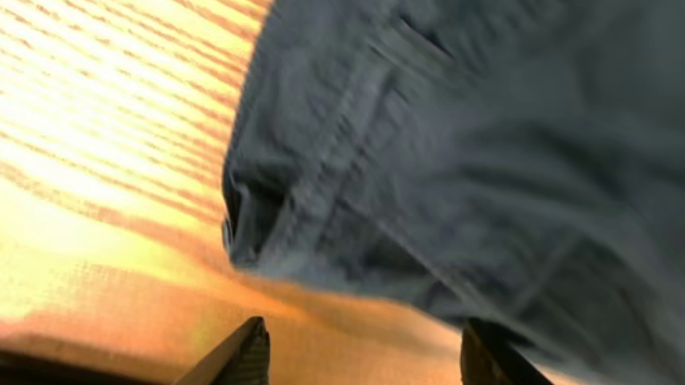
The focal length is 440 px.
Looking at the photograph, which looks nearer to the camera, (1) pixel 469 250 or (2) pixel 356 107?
(2) pixel 356 107

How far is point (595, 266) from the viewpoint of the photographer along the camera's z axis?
0.661 feet

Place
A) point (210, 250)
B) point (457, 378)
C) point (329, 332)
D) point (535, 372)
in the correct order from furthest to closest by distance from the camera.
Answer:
point (457, 378) > point (329, 332) > point (210, 250) > point (535, 372)

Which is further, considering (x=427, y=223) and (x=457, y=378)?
(x=457, y=378)

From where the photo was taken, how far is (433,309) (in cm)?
21.7

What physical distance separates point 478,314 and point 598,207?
0.077 metres

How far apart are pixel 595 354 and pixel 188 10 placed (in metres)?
0.254

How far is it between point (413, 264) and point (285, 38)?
0.114 m

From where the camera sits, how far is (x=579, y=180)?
0.181 meters

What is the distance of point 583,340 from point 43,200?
0.267 metres

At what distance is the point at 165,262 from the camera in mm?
210

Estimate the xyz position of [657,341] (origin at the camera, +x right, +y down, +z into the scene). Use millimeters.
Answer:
(171, 81, 226)

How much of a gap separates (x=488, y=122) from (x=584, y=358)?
15.2cm

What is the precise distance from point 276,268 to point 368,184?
0.060 meters

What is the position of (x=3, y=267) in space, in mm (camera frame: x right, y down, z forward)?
(-158, 35, 213)

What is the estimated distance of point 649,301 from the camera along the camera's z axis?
21.3 centimetres

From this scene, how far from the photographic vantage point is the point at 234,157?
17.8 centimetres

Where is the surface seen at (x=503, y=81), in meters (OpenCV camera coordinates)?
(0.061, -0.042, 0.161)

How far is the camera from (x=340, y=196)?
183mm

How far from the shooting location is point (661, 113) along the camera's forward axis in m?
0.167

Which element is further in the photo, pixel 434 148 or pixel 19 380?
pixel 19 380

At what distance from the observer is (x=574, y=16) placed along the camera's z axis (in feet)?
0.487

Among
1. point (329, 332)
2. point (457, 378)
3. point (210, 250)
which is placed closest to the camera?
point (210, 250)
